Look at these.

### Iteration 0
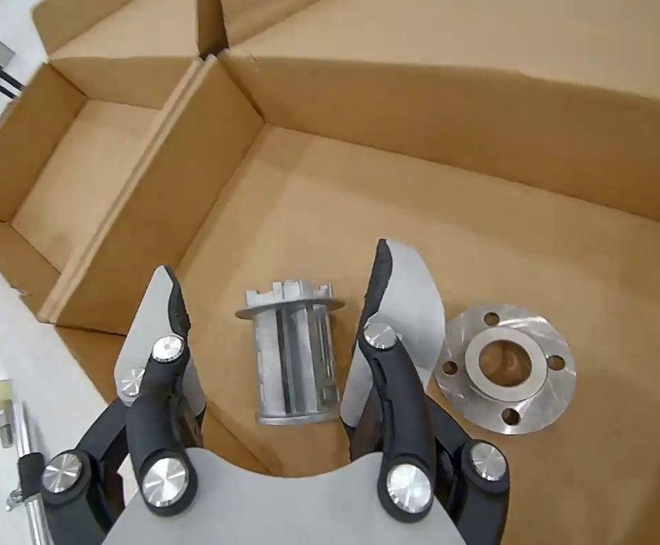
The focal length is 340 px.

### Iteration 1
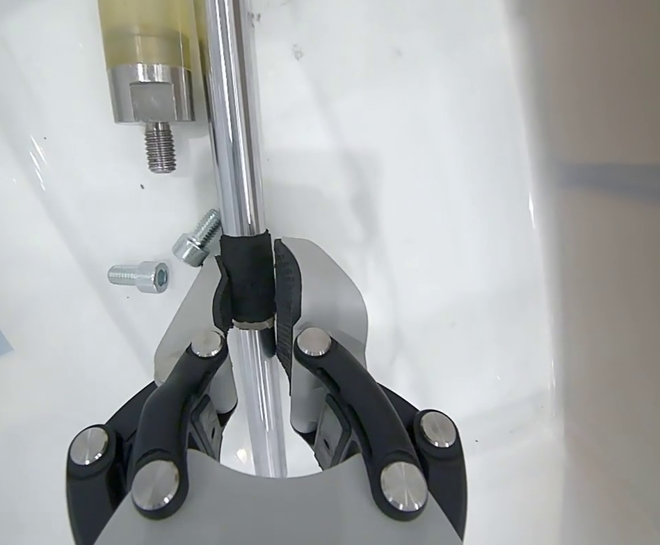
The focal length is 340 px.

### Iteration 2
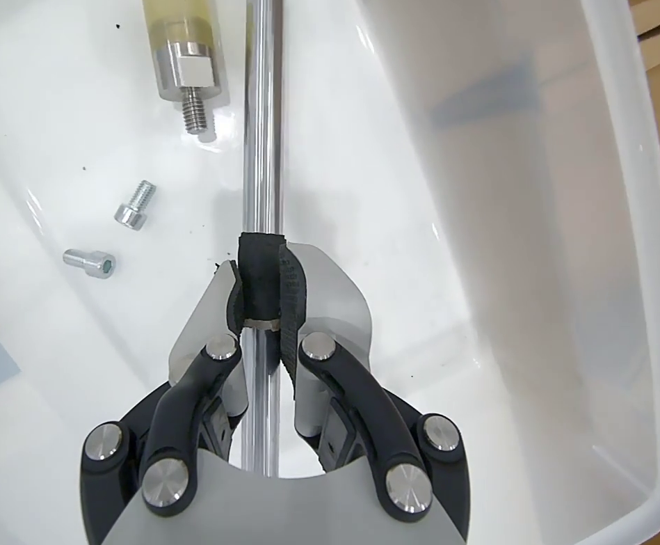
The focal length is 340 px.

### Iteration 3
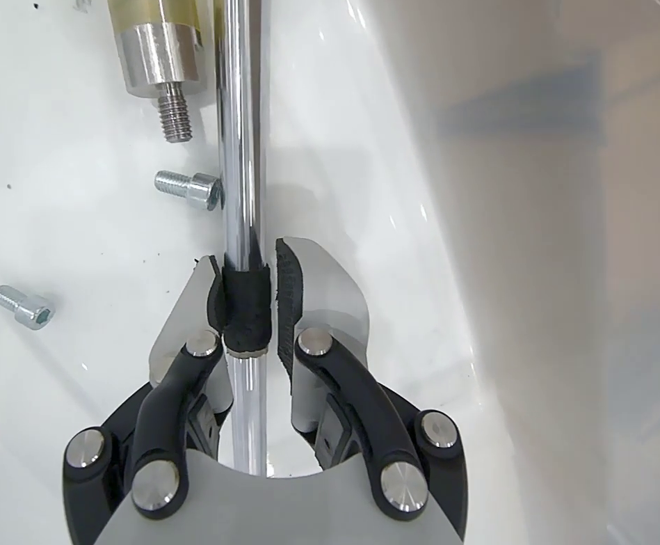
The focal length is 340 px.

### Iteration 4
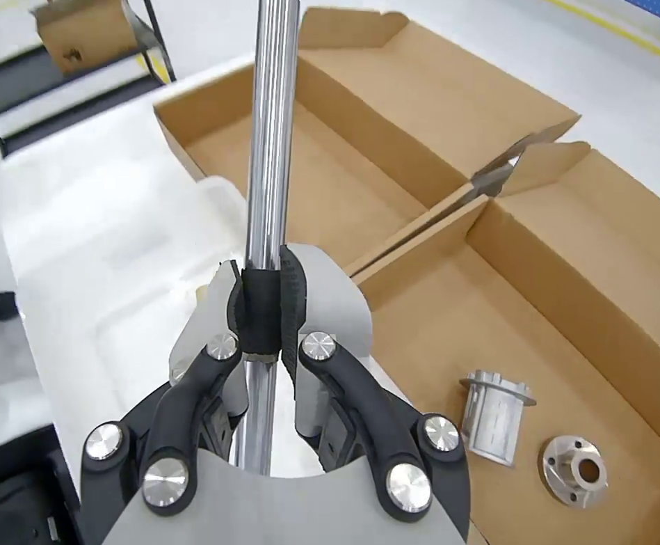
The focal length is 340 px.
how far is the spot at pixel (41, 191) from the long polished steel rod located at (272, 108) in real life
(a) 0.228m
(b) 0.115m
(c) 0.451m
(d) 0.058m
c
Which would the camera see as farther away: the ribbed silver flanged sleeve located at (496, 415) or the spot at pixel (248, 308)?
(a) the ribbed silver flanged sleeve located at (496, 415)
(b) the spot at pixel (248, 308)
a
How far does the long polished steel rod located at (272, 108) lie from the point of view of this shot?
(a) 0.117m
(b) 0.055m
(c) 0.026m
a
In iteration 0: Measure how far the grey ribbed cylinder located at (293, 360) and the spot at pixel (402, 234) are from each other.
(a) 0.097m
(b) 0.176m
a
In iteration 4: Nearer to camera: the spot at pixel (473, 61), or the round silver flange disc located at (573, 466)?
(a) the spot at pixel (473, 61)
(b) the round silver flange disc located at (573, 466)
b
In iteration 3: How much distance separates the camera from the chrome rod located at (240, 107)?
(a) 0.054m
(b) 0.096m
b
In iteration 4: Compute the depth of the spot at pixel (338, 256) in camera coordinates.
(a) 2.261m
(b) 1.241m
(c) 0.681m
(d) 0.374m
d
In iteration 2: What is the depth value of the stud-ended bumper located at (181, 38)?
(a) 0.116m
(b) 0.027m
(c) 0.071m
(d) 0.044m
a
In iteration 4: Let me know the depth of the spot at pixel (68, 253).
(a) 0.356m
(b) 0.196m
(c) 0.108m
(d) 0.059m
a
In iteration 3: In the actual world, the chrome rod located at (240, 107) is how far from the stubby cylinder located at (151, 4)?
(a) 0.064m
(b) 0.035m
b
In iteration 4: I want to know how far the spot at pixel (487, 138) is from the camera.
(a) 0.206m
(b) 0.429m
b
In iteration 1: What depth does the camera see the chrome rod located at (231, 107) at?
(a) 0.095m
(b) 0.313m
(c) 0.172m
a
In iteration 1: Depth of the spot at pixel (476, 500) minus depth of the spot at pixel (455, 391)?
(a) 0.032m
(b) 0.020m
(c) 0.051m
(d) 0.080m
a
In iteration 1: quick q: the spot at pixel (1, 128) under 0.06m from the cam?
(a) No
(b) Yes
a
